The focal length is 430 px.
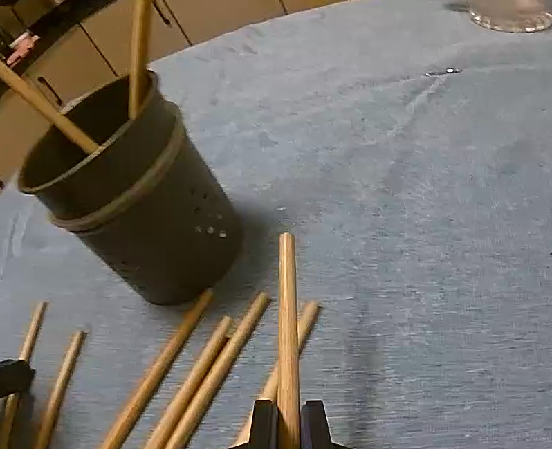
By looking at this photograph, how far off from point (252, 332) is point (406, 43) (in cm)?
26.9

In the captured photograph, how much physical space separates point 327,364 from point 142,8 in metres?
0.173

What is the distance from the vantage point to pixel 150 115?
0.166 metres

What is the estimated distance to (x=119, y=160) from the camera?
0.521ft

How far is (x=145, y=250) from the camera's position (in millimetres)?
189

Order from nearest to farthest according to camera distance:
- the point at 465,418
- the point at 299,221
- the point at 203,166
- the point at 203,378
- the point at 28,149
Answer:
the point at 465,418, the point at 203,378, the point at 203,166, the point at 299,221, the point at 28,149

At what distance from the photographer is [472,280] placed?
0.166 meters

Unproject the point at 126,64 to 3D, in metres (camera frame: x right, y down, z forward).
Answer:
(-0.581, -0.651, 1.527)

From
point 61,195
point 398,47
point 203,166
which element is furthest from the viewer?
point 398,47

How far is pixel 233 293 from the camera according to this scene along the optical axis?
0.211 meters

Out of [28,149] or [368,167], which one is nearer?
[368,167]

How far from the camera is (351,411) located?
0.150 m

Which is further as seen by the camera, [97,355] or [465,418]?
[97,355]

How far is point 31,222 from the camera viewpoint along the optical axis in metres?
0.370

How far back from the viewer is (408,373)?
0.496ft

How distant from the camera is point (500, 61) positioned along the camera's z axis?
265mm

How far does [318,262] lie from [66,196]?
0.119 metres

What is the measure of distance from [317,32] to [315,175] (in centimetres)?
21.9

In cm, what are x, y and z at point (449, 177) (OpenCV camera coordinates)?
(9.0, -2.7, 20.9)

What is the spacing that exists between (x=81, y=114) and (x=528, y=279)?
0.749ft

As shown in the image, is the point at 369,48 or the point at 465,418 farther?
the point at 369,48

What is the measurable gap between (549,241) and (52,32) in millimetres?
1622

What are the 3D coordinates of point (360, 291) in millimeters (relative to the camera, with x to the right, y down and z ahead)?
(38, 29, 184)
